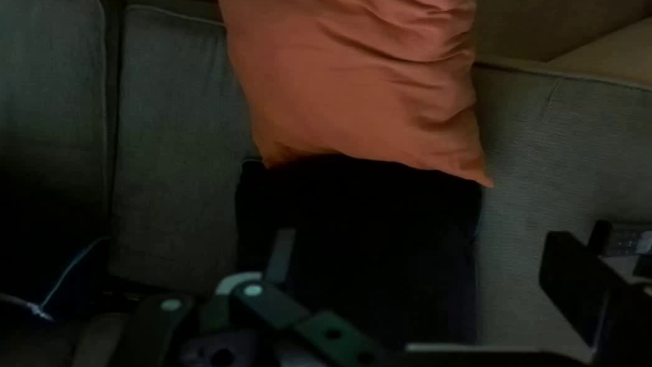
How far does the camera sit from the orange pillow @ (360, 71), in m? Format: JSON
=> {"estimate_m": 0.585}
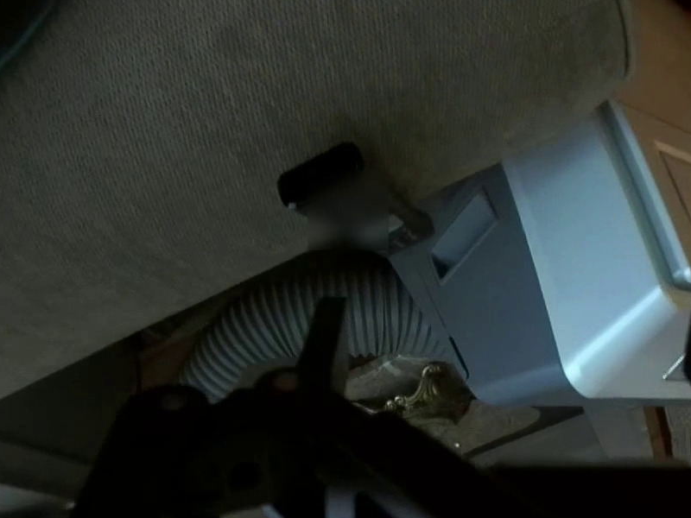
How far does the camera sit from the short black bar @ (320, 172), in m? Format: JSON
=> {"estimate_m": 0.354}
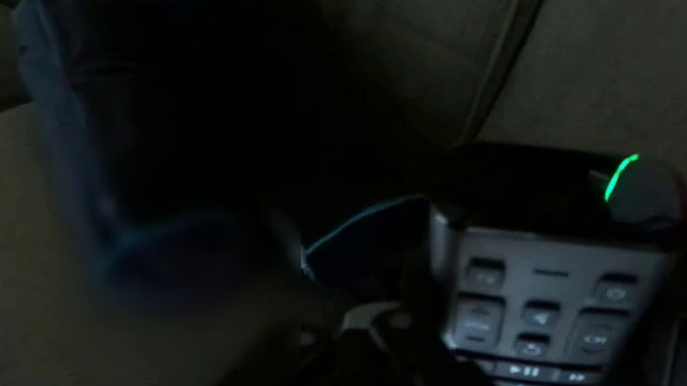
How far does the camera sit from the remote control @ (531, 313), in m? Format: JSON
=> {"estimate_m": 0.133}
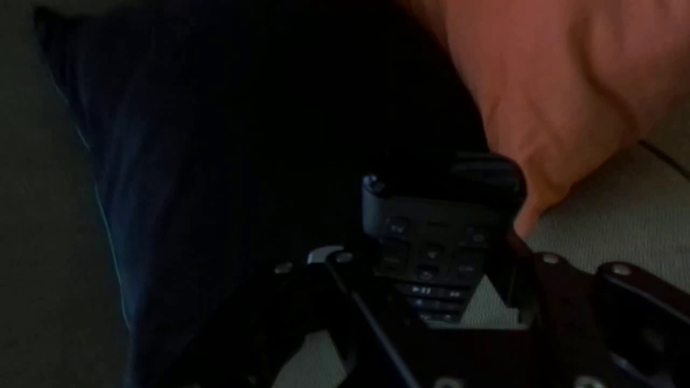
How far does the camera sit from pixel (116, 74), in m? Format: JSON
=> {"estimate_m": 0.378}
